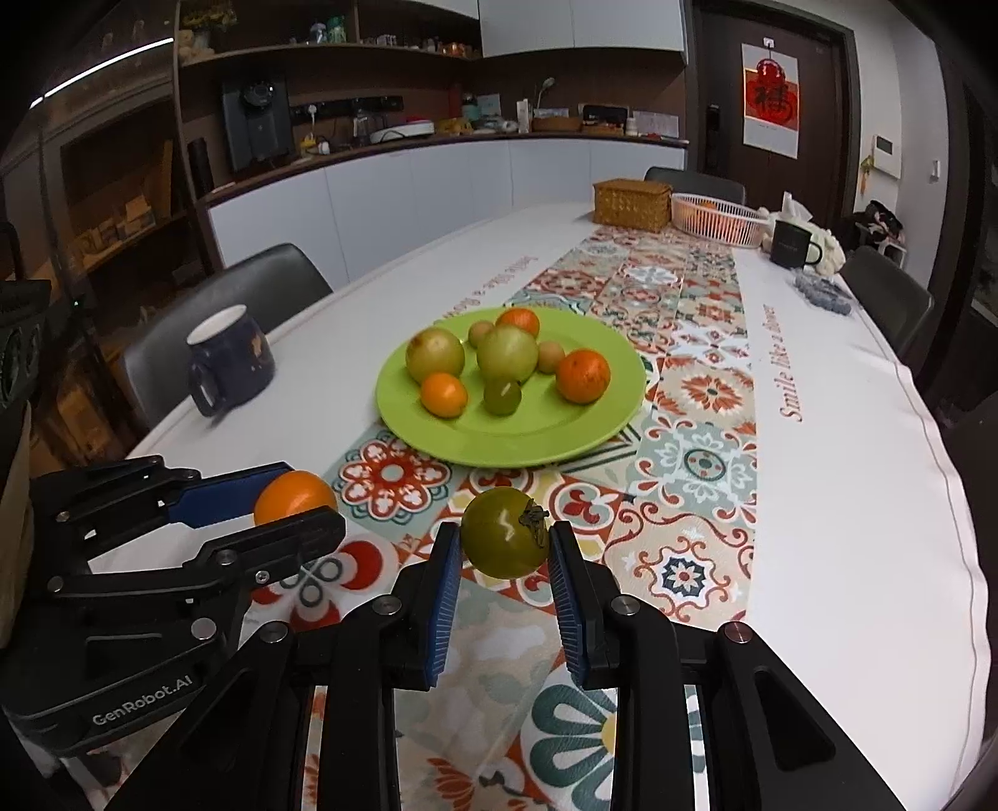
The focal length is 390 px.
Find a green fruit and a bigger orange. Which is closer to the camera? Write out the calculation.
Green fruit: pixel (504, 533), depth ≈ 11.0 cm
Bigger orange: pixel (584, 373), depth ≈ 27.1 cm
Depths: 11.0 < 27.1
Closer to the camera: green fruit
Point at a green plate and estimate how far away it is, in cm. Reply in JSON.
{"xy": [549, 429], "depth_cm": 27.3}
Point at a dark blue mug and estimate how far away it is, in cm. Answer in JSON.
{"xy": [230, 370], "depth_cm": 31.3}
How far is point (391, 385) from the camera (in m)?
0.307
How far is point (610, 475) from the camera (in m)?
0.247
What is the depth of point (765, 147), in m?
1.310
